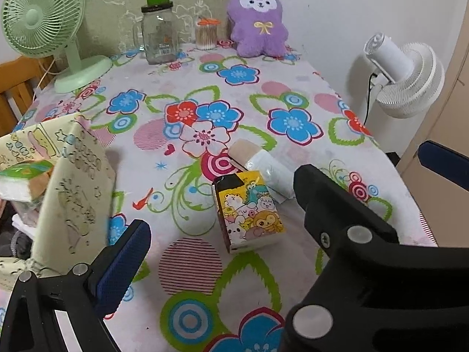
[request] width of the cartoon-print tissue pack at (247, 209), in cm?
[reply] 5.3 cm.
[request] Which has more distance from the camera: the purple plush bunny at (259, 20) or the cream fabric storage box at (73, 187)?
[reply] The purple plush bunny.
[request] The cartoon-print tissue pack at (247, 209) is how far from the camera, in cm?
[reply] 20.0 cm.
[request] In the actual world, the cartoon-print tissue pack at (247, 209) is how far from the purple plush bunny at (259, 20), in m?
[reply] 0.442 m.
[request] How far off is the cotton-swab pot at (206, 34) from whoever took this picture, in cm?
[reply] 49.7 cm.
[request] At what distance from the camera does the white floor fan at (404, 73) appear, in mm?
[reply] 526 mm.
